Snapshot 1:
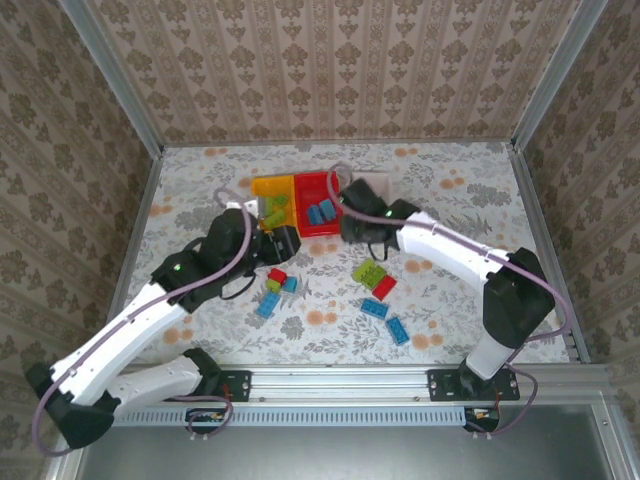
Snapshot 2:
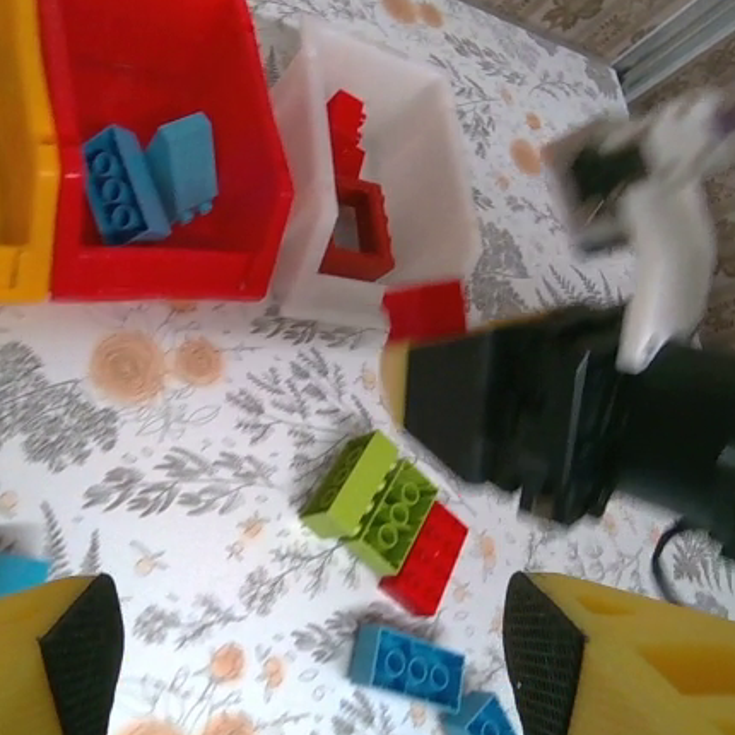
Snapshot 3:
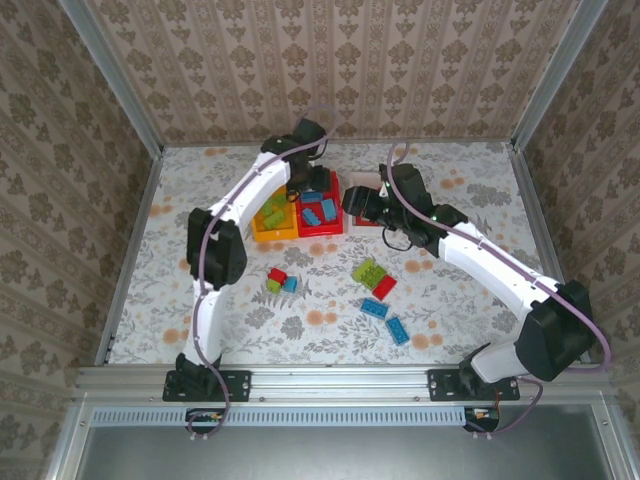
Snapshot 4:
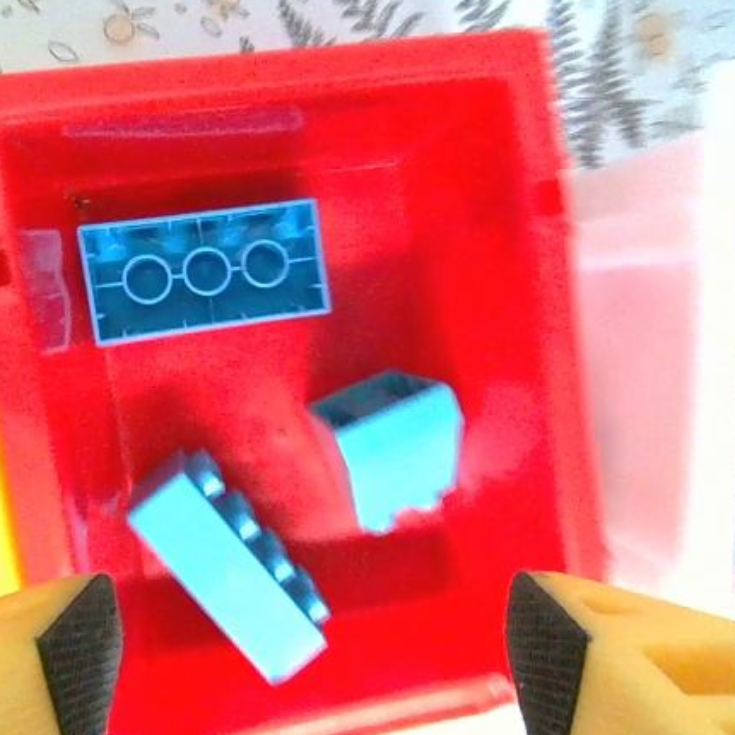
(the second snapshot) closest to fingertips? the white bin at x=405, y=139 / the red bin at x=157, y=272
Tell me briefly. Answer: Should be the red bin.
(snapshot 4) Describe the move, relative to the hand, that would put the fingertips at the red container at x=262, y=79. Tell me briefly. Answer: 0.9 centimetres to the left, 6.5 centimetres up and 6.9 centimetres forward from the fingertips.
